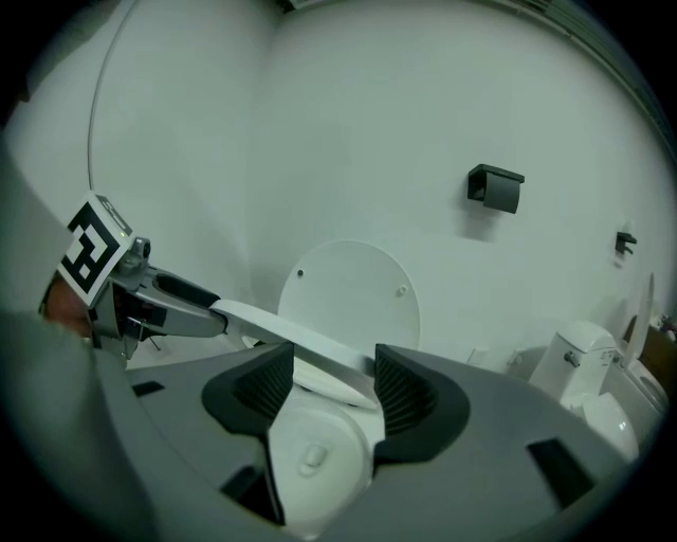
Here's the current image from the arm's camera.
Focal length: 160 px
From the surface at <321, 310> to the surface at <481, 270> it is 59.6 centimetres.
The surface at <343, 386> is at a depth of 36.8 centimetres.
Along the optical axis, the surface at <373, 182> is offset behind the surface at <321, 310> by 14.9 centimetres.
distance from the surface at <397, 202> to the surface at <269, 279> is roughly 73.2 centimetres
